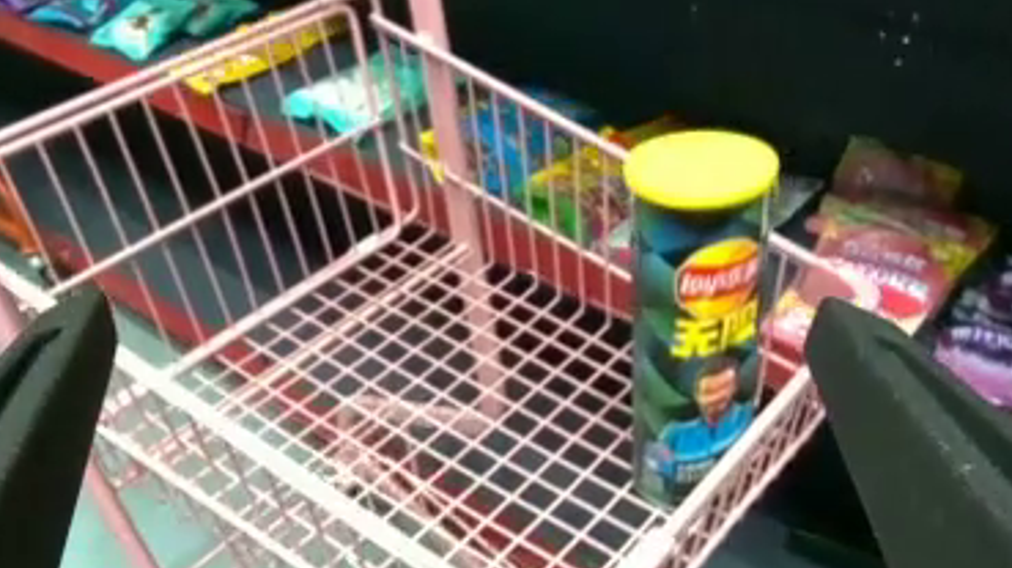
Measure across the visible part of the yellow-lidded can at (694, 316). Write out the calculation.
Actual span ~ 6.1 cm
Edge pixels: (634, 316), (758, 316)
Span in pixels = 758 - 634 = 124 px
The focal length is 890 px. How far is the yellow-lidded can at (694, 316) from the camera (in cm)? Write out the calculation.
Depth = focal length * actual span / span in pixels = 890 * 6.1 / 124 = 43.8 cm
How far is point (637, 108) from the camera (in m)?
1.068
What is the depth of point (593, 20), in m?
1.035
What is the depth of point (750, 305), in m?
0.452
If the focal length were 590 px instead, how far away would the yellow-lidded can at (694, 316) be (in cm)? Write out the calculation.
Depth = focal length * actual span / span in pixels = 590 * 6.1 / 124 = 29.0 cm
